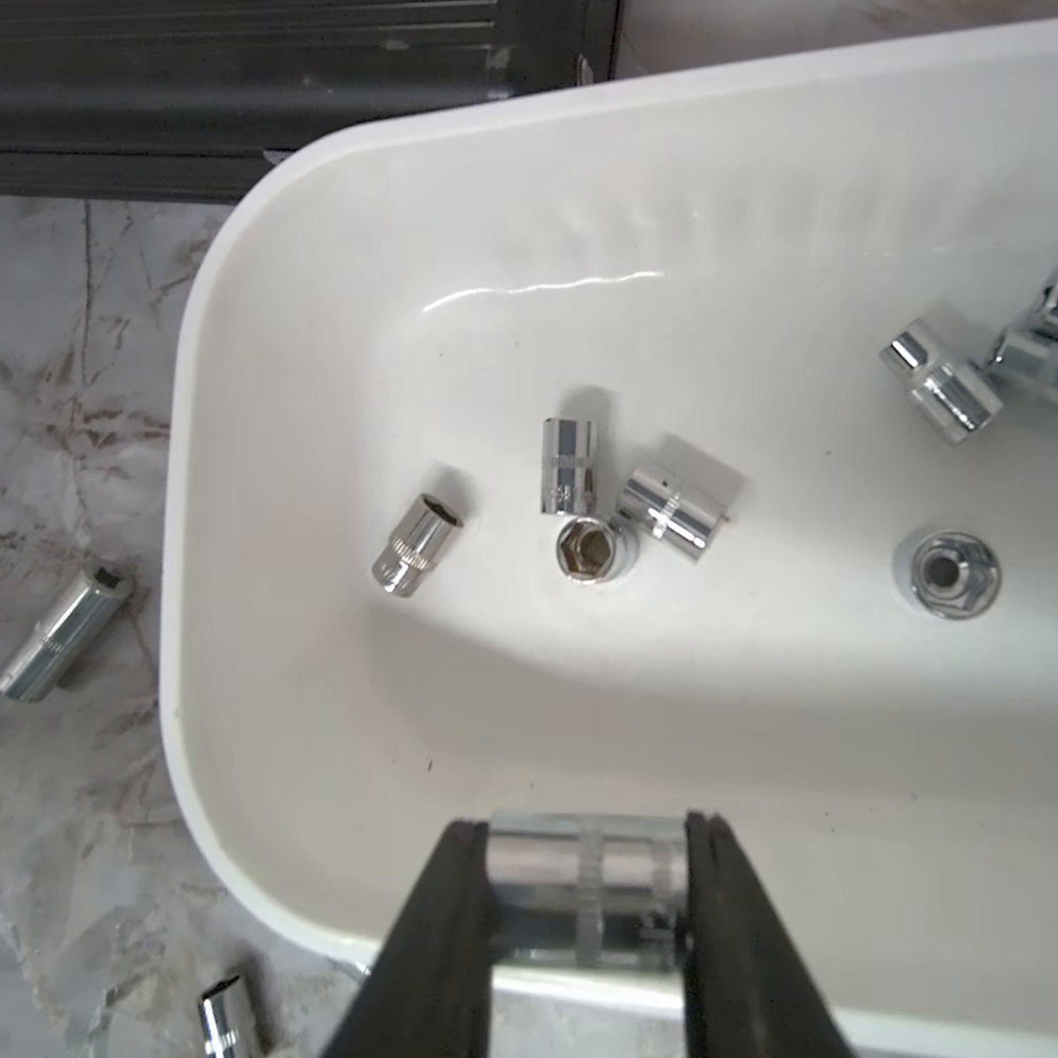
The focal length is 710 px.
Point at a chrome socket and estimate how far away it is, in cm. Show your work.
Pixel: (427, 526)
Opposite edges: (384, 590), (444, 504)
Apparent size = sqrt((444 - 384)^2 + (590 - 504)^2) = 105 px
True size: about 2.9 cm
Depth = focal length * true size / apparent size = 710 * 2.9 / 105 = 19.6 cm
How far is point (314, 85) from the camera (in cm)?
16.9
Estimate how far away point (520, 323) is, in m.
0.210
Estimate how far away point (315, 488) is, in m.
0.195
